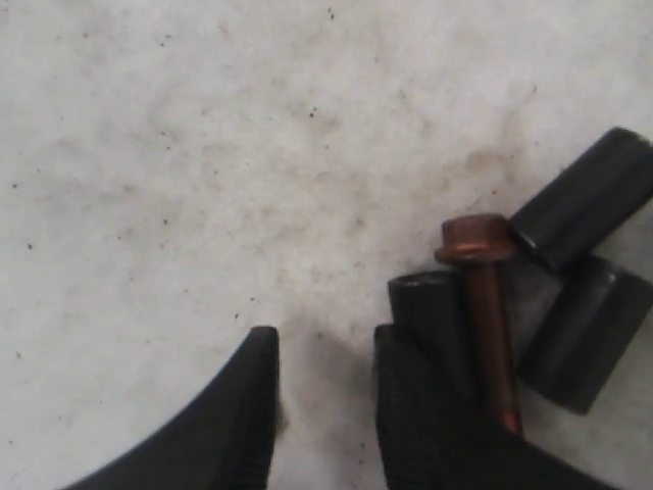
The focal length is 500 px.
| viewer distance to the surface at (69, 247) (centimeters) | 14.7 |
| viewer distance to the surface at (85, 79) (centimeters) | 14.5 |
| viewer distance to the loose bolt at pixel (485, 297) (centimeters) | 11.9 |
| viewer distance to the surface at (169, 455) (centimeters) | 6.7 |
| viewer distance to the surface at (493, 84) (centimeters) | 12.9 |
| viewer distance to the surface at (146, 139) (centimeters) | 14.3 |
